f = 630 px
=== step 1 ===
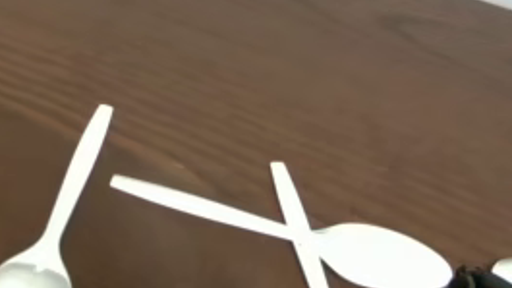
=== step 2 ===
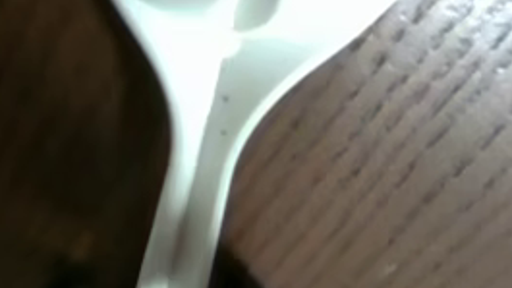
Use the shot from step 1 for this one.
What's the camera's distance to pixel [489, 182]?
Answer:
41.4 cm
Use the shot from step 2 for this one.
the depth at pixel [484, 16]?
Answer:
7.7 cm
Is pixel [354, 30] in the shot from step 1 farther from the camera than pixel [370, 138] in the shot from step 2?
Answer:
Yes
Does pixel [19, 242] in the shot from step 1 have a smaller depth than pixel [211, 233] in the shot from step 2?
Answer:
No
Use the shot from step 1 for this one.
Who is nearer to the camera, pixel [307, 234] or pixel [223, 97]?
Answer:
Pixel [307, 234]
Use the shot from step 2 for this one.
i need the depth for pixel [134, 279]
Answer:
9.2 cm
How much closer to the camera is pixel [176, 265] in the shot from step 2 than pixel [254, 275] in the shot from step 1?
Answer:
21.7 cm
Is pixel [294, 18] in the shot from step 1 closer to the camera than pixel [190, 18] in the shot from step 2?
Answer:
No
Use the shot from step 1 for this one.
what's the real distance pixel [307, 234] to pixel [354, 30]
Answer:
23.2 cm
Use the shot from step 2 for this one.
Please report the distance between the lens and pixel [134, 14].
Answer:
6.4 cm
